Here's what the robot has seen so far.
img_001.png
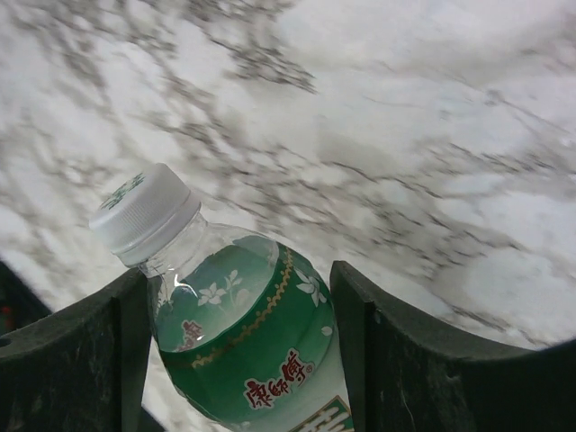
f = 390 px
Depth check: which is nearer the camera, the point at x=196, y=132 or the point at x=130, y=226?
the point at x=130, y=226
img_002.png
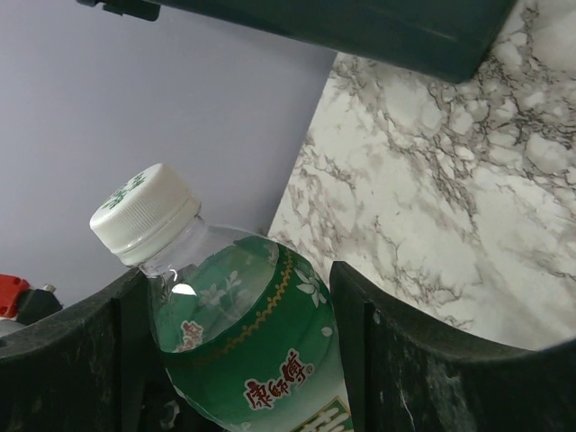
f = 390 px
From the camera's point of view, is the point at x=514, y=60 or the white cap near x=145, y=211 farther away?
the point at x=514, y=60
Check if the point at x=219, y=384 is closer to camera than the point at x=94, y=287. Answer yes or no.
yes
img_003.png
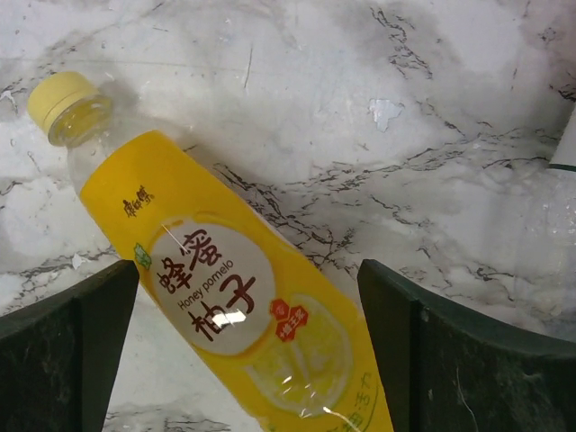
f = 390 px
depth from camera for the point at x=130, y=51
7.2 in
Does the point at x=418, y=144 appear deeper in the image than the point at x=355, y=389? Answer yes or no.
yes
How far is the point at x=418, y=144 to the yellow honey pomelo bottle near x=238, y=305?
4.7 in
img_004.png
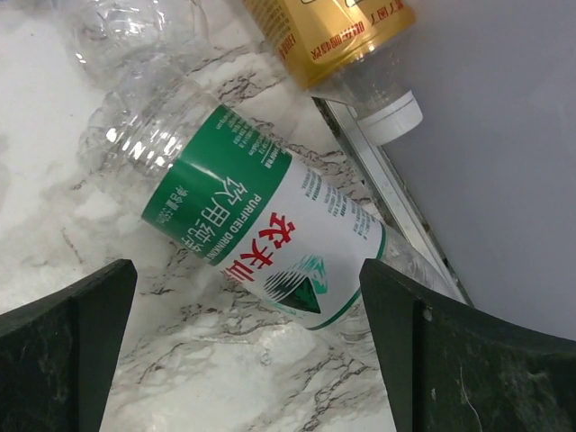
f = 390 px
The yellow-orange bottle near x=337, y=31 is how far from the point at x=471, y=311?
5.2 in
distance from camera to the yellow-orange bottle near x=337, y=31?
6.8 in
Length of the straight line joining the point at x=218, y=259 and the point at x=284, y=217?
1.2 in
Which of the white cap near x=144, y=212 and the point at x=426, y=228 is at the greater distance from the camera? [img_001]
the point at x=426, y=228
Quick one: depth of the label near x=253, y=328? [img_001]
4.2 in
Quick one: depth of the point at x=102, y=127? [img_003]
6.9 in
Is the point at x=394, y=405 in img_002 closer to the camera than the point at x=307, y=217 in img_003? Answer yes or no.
yes
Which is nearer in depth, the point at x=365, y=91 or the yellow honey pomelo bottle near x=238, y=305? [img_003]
the yellow honey pomelo bottle near x=238, y=305
